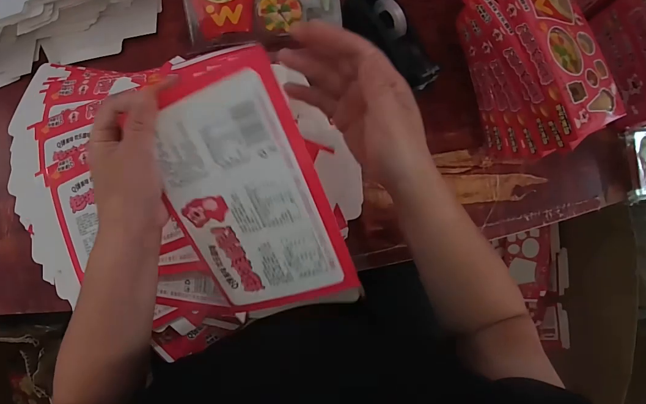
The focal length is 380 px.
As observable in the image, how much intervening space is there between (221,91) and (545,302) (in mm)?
1111

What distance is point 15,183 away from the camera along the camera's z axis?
1.144ft

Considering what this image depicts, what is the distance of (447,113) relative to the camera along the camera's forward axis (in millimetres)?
484

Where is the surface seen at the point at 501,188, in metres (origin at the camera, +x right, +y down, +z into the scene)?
(0.256, -0.019, 0.492)

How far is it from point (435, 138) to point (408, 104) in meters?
0.223

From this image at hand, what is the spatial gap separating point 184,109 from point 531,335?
376 millimetres

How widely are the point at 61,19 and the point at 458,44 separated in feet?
1.963

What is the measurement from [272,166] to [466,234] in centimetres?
18.3

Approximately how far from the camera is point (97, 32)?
1.402 feet

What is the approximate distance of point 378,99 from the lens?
25.8cm

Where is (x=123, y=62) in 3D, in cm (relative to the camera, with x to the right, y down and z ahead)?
(-26.5, -19.4, 43.5)

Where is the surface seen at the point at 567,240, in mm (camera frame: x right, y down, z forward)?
(686, 102, 878)

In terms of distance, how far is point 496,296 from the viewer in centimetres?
33.1

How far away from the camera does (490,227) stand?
0.487m

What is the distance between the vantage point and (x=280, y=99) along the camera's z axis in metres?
0.251

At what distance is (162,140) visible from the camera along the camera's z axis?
10.18 inches

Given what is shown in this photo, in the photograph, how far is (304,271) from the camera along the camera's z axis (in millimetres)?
308

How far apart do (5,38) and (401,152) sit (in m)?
0.610
